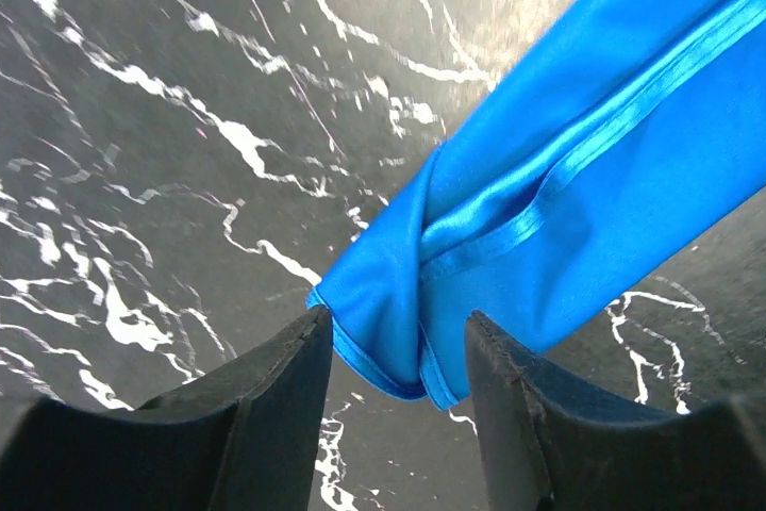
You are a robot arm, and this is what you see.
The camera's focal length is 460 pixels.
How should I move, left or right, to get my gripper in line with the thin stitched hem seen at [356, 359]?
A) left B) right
A
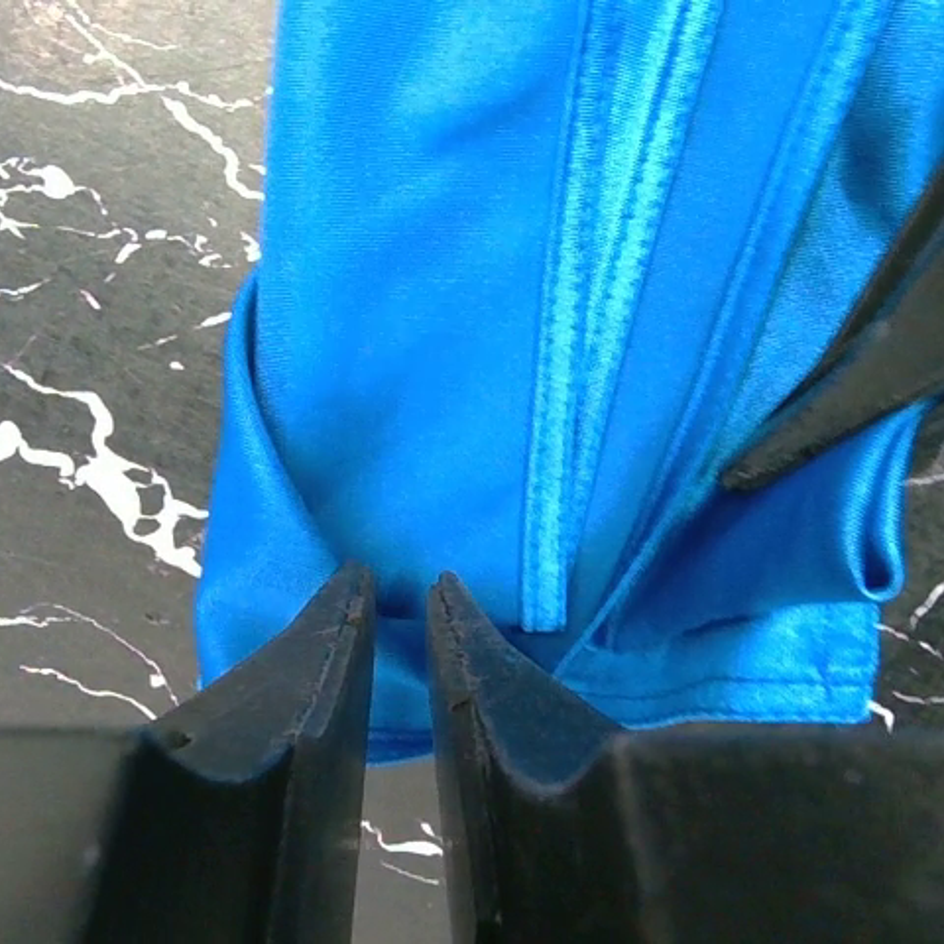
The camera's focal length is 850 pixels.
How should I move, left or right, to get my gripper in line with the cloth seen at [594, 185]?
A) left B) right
B
